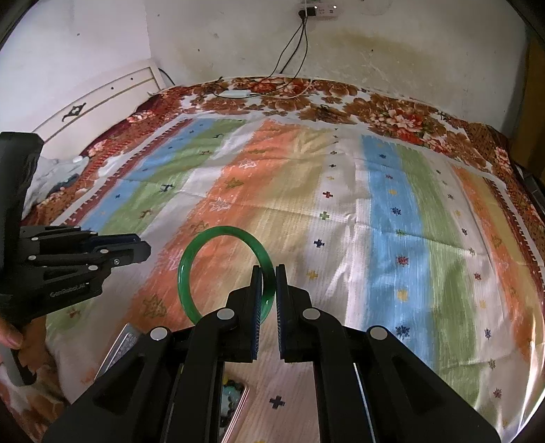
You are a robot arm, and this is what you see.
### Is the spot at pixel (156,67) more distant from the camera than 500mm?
yes

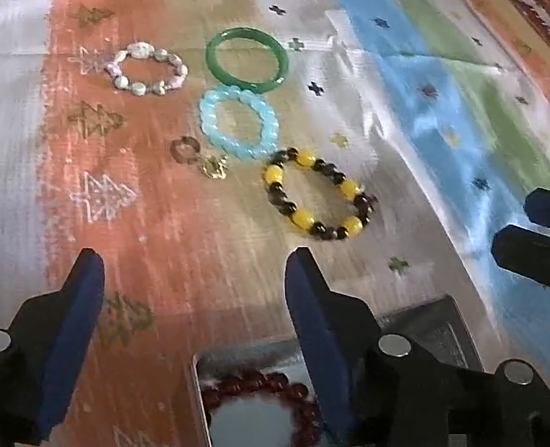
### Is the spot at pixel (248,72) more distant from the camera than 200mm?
yes

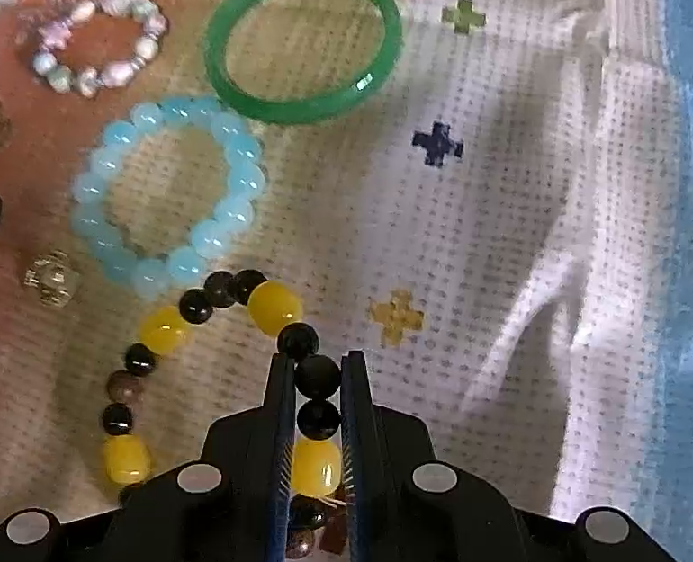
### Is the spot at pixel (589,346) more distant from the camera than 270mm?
no

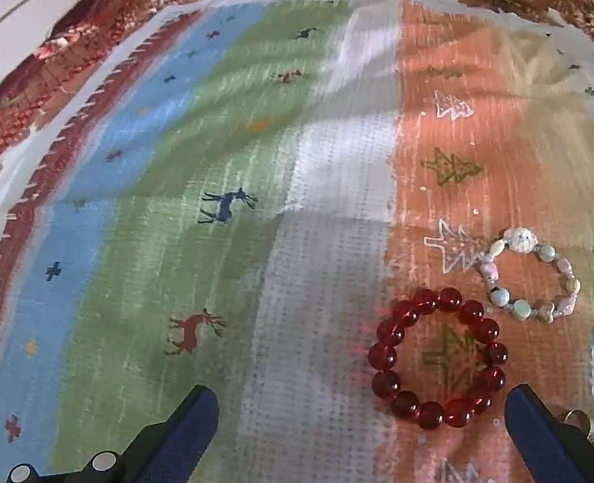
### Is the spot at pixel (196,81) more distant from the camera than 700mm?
no

